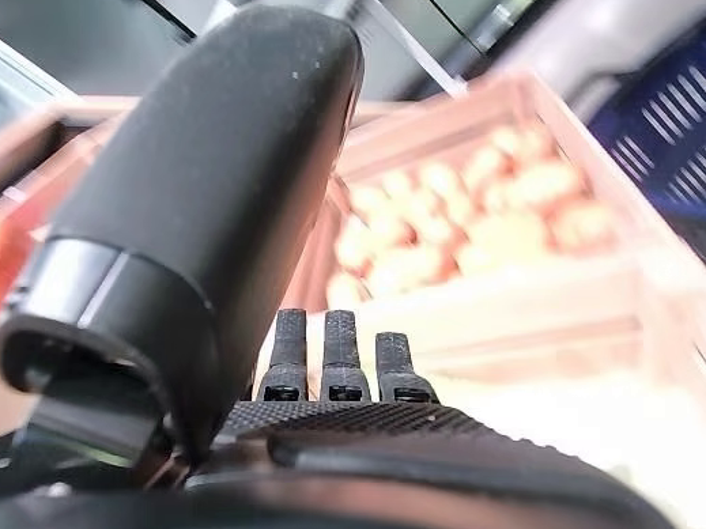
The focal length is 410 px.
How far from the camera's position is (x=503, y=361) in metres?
0.324

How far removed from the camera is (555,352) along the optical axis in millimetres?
314

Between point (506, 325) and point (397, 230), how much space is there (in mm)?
170

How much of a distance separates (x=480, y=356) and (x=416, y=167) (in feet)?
0.816

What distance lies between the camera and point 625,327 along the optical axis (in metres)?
0.299

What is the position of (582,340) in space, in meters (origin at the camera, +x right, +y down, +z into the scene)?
(0.162, 0.055, 0.310)

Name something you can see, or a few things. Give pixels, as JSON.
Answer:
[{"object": "blue basket", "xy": [705, 112]}]

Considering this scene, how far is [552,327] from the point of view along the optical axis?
30.7 cm

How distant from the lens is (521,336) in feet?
1.029

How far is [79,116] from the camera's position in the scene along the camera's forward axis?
572 millimetres

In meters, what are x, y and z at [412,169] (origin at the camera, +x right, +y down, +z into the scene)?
(0.068, -0.111, 0.492)

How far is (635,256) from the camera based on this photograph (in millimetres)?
270

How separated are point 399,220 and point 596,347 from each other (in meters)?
0.217

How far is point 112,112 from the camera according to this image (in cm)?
55.4

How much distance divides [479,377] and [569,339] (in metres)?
0.068
